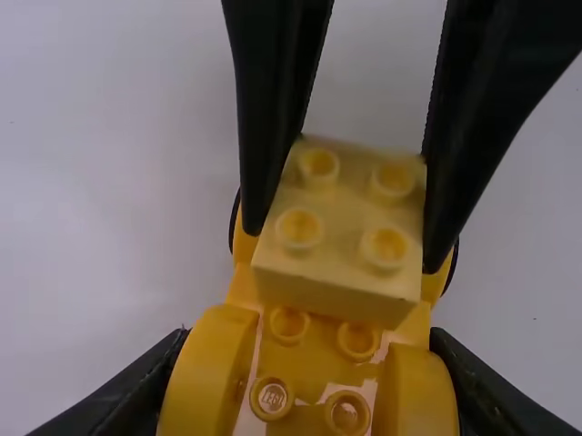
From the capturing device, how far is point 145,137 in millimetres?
141

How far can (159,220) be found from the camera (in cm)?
12.2

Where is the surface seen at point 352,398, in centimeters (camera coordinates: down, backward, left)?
(3.8, -7.5, -1.1)

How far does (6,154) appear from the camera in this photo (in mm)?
134

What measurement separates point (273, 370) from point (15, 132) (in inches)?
5.53

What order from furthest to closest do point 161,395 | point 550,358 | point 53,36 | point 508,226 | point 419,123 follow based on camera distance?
point 53,36 → point 419,123 → point 508,226 → point 550,358 → point 161,395

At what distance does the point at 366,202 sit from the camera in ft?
0.258

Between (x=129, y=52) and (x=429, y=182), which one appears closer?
(x=429, y=182)

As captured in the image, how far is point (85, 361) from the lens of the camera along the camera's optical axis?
0.097m

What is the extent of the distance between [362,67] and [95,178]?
12.7cm

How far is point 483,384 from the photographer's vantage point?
6.4 cm

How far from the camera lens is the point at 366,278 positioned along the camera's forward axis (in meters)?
0.071

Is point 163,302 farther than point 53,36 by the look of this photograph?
No

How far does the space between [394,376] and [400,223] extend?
3.2 cm

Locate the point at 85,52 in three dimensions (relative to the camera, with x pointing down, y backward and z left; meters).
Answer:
(-0.081, -0.168, 0.102)

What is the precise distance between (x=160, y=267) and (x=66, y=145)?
0.225 feet

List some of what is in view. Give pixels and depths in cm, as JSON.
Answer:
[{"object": "block", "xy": [342, 213], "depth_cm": 7.7}]

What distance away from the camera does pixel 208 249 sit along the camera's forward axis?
0.384ft
